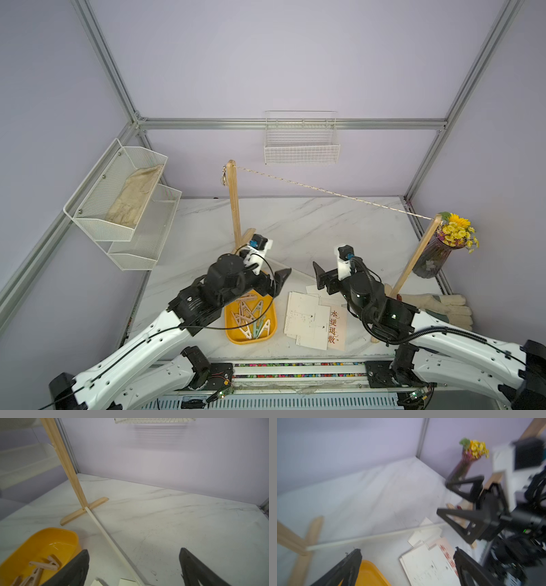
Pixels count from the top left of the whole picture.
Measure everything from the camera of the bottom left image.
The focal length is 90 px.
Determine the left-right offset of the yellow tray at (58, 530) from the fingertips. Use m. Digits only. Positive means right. -0.246
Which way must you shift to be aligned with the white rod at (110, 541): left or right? left
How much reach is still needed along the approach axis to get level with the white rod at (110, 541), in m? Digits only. 0.172
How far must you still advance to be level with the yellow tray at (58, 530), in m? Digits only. 0.169
